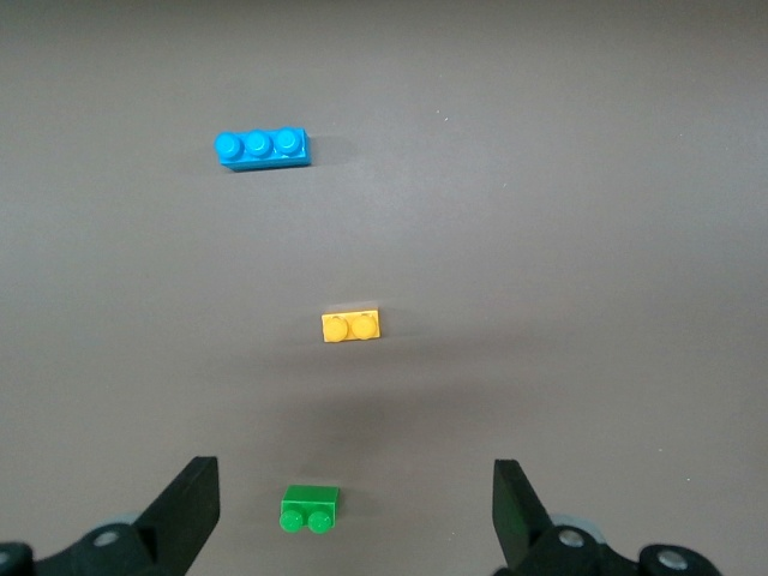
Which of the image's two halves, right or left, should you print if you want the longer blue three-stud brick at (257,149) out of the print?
right
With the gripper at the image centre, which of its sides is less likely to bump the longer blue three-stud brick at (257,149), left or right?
right
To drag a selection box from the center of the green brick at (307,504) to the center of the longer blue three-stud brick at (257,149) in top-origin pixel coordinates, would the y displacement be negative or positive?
negative
